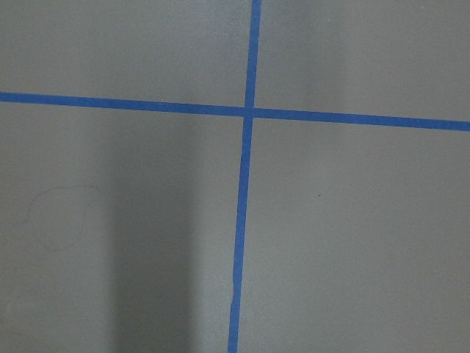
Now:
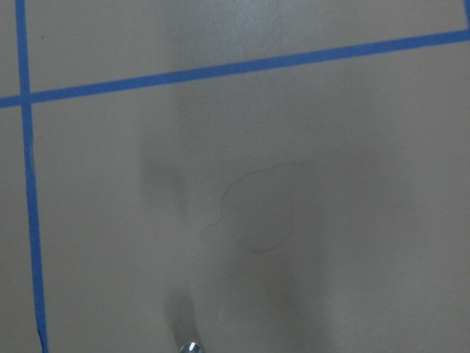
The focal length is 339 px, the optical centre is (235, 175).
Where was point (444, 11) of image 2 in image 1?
[229, 91]
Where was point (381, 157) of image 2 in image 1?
[159, 195]
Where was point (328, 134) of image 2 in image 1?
[122, 169]
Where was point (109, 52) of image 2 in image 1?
out of view
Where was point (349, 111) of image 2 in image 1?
[142, 154]
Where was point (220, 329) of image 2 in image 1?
[11, 305]
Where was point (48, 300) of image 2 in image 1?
out of view
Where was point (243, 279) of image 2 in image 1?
[36, 270]
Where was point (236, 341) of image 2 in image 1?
[22, 316]
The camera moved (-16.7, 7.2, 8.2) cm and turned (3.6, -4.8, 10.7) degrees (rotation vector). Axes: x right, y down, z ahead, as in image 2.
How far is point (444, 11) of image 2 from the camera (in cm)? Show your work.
In image 1: (229, 91)
Lens distortion: small
Without the rotation = (229, 91) rotated by (-3.6, 4.8, -10.7) degrees = (244, 113)
Shift in x = 244 − 444 = -200 px
Pixels from centre = 244 − 235 = 9 px
Depth = (focal length × move right − pixels from centre × move ahead) ÷ shift = (339 × (-16.7) − 9 × 8.2) ÷ (-200) = (-5661.3 − 73.8) ÷ (-200) = -5735.1 ÷ (-200) = 28.7 cm
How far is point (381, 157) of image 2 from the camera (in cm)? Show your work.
In image 1: (159, 195)
Lens distortion: small
Without the rotation = (159, 195) rotated by (-3.6, 4.8, -10.7) degrees = (195, 227)
Shift in x = 195 − 381 = -186 px
Pixels from centre = 195 − 235 = -40 px
Depth = (focal length × move right − pixels from centre × move ahead) ÷ shift = (339 × (-16.7) − (-40) × 8.2) ÷ (-186) = (-5661.3 − (-328)) ÷ (-186) = -5333.3 ÷ (-186) = 28.7 cm
